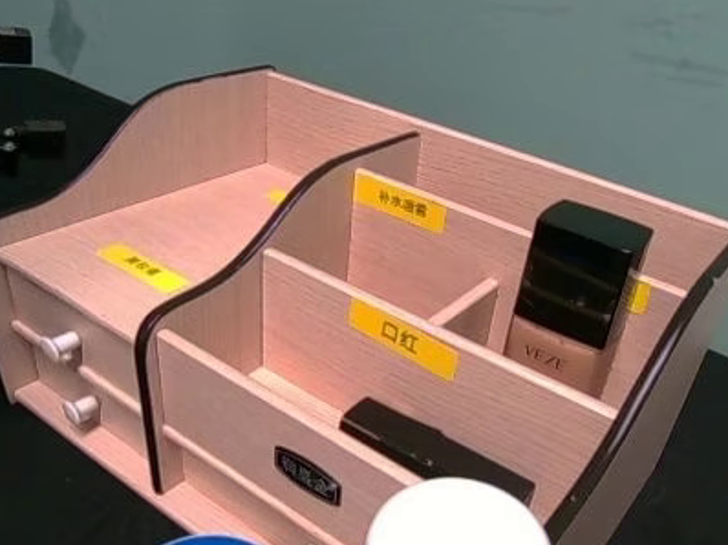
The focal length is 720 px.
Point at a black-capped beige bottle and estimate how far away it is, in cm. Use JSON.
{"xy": [588, 253], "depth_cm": 24.7}
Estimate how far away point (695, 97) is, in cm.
43.0
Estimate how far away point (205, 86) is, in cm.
37.6
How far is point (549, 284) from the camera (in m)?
0.260
